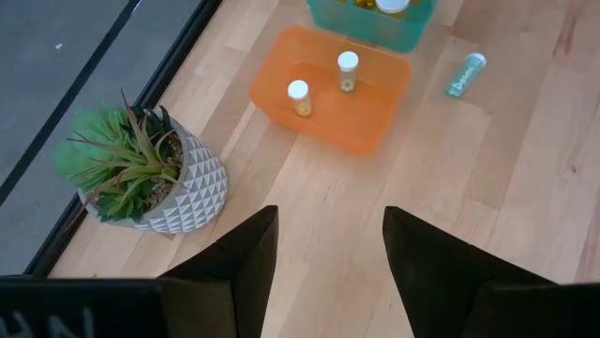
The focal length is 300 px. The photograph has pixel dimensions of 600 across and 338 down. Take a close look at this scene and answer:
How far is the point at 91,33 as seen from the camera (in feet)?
5.64

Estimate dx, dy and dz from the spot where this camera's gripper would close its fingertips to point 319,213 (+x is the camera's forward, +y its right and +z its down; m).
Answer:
(0.299, 0.012, 0.037)

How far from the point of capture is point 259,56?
0.49 m

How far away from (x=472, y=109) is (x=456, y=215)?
0.15 metres

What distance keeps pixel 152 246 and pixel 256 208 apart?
158 millimetres

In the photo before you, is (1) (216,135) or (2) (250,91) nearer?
(2) (250,91)

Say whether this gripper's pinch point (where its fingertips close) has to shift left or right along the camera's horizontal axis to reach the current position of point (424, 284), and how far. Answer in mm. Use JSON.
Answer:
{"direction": "right", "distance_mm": 20}

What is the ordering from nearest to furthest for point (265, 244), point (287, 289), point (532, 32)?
point (265, 244) < point (287, 289) < point (532, 32)

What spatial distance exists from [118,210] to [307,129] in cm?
24.4

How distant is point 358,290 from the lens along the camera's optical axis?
1.229ft

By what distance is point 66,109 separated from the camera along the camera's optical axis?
62.51 inches

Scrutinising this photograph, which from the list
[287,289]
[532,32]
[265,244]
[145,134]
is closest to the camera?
[265,244]

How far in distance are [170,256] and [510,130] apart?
19.54 inches

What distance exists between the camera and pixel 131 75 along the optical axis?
1.59 meters

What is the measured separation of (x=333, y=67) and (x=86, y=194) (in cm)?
35.3

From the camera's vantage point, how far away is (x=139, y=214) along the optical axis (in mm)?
309

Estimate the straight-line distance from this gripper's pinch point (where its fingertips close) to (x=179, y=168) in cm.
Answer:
25.5

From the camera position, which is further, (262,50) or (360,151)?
(262,50)

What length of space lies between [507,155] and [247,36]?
1.425 ft

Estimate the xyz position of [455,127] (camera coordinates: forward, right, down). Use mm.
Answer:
(418, 211, -62)

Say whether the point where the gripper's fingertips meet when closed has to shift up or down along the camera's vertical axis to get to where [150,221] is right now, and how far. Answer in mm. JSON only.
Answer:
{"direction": "down", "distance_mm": 33}

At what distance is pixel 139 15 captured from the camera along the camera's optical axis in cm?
171.1

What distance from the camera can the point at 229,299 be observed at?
0.06 meters

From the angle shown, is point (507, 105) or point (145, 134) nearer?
point (145, 134)

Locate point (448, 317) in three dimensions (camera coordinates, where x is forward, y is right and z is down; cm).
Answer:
(6.5, 3.1, 3.1)

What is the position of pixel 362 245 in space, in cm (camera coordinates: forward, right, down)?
(39.0, 7.7, 9.5)

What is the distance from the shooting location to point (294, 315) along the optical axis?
1.233 ft
